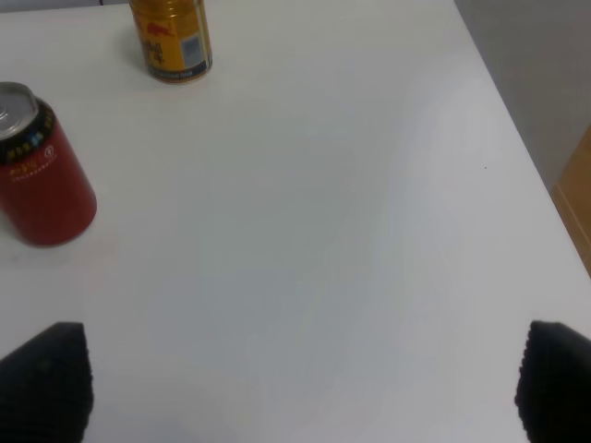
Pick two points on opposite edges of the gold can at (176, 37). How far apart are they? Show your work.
Physical size ≈ 6.1 cm
Edges: (141, 43), (208, 33)
Apparent size = √((208 − 141)² + (43 − 33)²) = 68 px
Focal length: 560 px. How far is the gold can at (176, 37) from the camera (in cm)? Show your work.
Depth = focal length × physical size / apparent size = 560 × 6.1 / 68 = 50.2 cm
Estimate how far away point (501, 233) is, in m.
0.44
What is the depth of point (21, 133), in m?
0.35
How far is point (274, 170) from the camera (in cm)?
47.7
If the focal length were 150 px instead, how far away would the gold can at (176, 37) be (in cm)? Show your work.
Depth = focal length × physical size / apparent size = 150 × 6.1 / 68 = 13.5 cm
